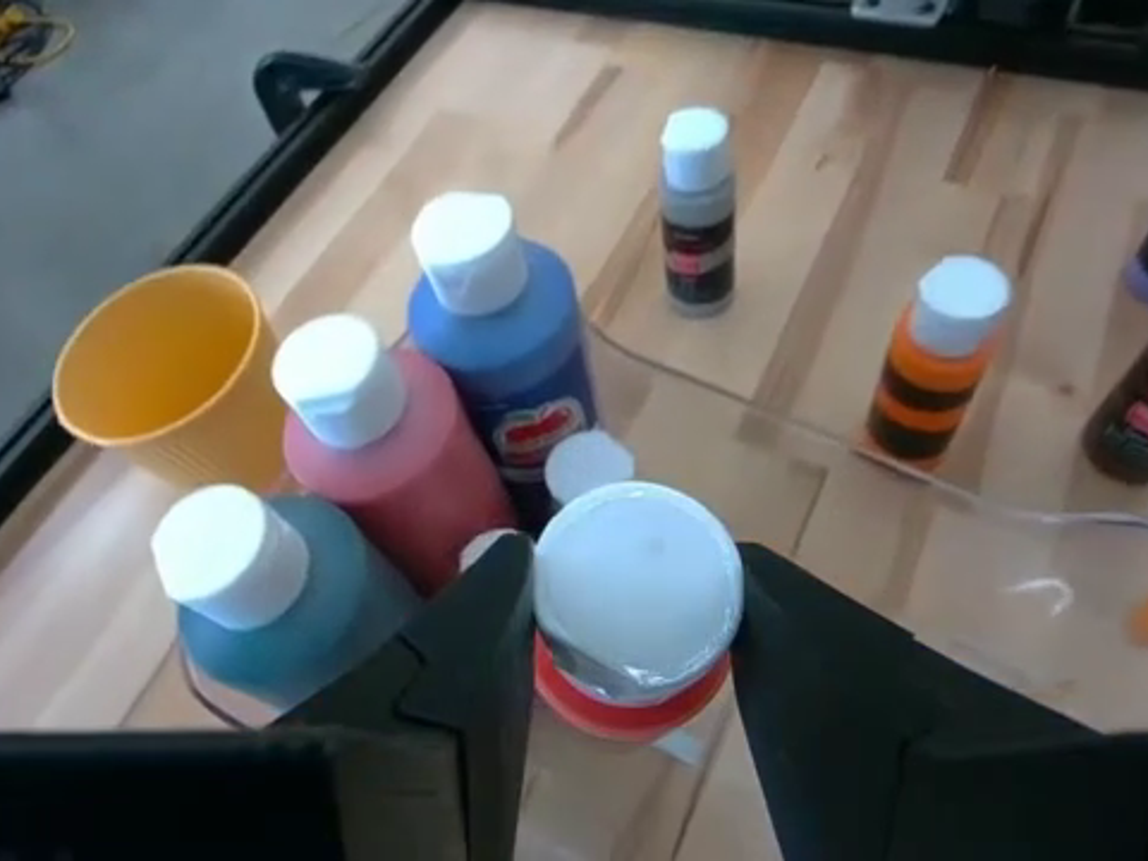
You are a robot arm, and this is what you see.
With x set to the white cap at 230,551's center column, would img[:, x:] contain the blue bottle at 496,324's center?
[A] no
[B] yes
[B] yes
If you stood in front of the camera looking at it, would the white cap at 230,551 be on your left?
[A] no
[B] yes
[A] no
